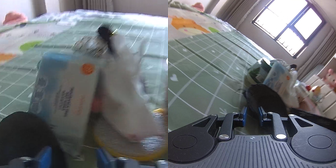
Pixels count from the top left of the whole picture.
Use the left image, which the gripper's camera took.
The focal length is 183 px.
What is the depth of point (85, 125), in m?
0.236
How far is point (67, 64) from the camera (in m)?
0.237
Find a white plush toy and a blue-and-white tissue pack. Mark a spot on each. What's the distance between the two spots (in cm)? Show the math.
White plush toy: at (124, 100), depth ≈ 23.1 cm
Blue-and-white tissue pack: at (65, 98), depth ≈ 23.8 cm
Offset across the image ≈ 7.7 cm
Depth offset = 23.8 - 23.1 = 0.7 cm
Total distance = sqrt(offset across the image^2 + depth offset^2) = sqrt(7.7^2 + 0.7^2) = 7.7 cm
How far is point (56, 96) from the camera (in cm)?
24.1
